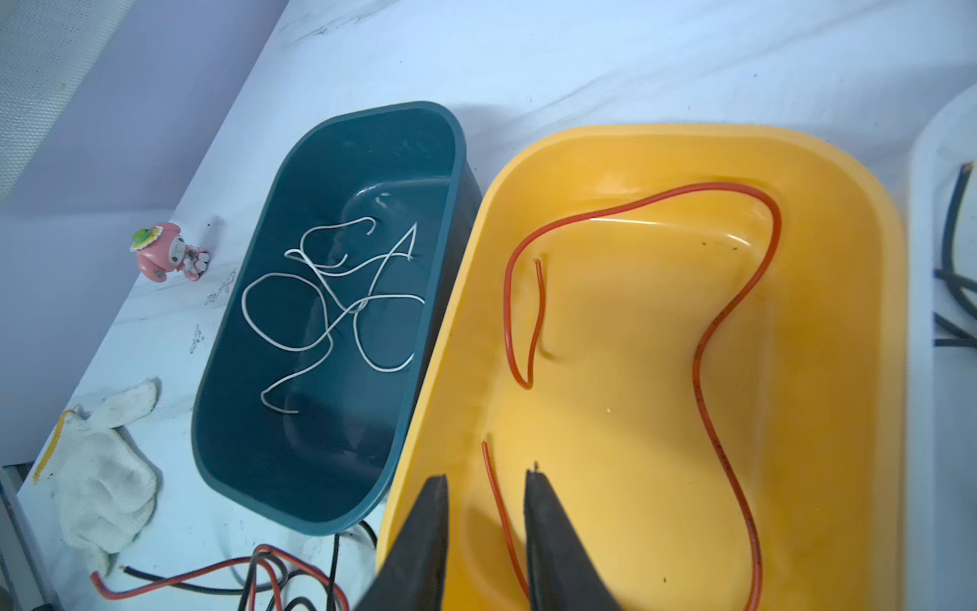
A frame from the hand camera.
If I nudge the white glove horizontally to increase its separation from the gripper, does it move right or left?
left
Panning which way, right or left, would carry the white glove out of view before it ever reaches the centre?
right
